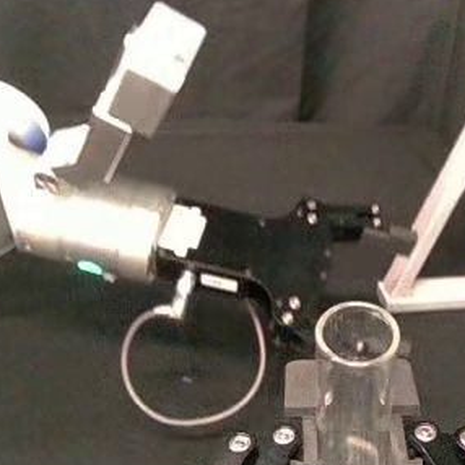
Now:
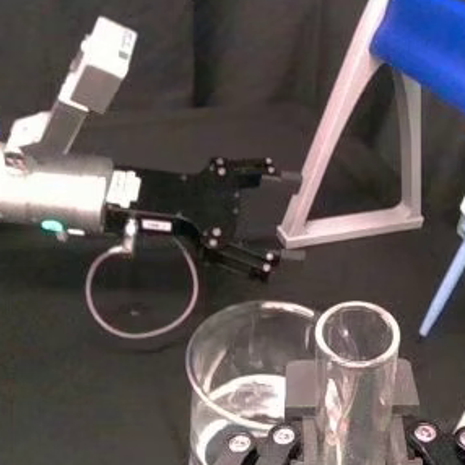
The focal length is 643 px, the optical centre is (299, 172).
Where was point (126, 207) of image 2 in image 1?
[181, 255]
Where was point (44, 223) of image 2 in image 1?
[80, 264]
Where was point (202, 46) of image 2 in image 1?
[315, 52]
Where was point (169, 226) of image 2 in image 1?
[235, 287]
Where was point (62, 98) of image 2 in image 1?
[98, 111]
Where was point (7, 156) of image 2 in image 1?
[37, 178]
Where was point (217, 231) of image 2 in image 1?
[294, 302]
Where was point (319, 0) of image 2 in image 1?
[456, 9]
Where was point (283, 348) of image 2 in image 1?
out of view
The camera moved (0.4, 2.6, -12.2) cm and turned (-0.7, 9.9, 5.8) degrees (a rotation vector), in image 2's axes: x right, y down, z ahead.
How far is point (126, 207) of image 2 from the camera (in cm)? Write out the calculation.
Match in image 1: (181, 255)
Lens distortion: small
Corrected for the turn = (181, 255) rotated by (0.7, -9.9, -5.8) degrees = (71, 269)
Disparity in y = 269 − 207 = 62 px
Pixels from centre = 269 − 172 = 97 px
Depth = (focal length × move down − pixels from centre × move ahead) / disparity = (643 × 2.6 − 97 × (-12.2)) / 62 = (1671.8 − (-1183.4)) / 62 = 2855.2 / 62 = 46.1 cm
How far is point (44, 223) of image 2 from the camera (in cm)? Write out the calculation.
Match in image 1: (80, 264)
Lens distortion: small
Corrected for the turn = (80, 264) rotated by (0.7, -9.9, -5.8) degrees = (-41, 292)
Disparity in x = -41 − 44 = -85 px
Pixels from centre = -41 − 299 = -340 px
Depth = (focal length × move right − pixels from centre × move ahead) / disparity = (643 × 0.4 − (-340) × (-12.2)) / (-85) = (257.2 − 4148) / (-85) = -3890.8 / (-85) = 45.8 cm
